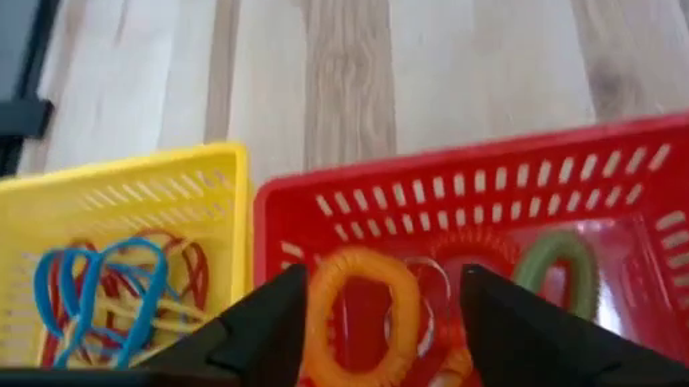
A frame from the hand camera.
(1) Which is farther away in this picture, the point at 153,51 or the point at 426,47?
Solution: the point at 153,51
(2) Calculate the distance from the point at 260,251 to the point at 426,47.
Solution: 14.0 cm
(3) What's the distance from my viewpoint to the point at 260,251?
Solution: 14.4 cm
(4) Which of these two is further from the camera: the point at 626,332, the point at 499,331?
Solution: the point at 626,332
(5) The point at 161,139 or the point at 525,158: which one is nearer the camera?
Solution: the point at 525,158
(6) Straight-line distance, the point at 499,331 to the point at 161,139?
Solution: 21.6 cm
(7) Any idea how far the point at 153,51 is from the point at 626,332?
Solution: 28.4 cm
